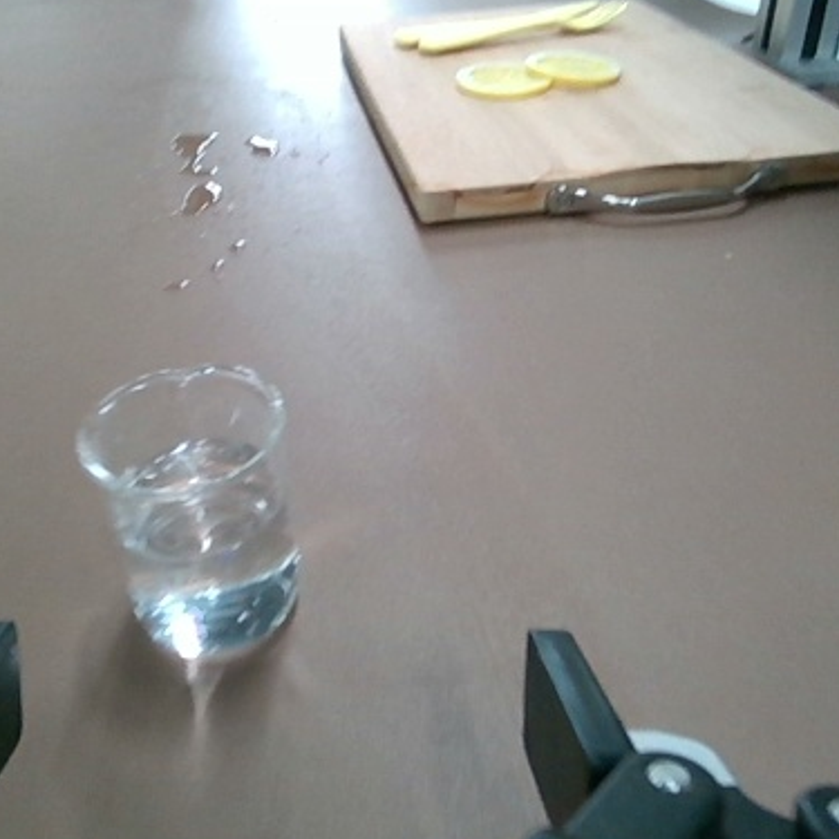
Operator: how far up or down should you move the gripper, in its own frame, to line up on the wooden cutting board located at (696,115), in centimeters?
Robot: up by 14.0 centimeters
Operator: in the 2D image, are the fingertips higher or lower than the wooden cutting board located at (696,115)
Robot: lower
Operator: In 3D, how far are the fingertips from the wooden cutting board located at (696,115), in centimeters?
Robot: 40.5 centimeters
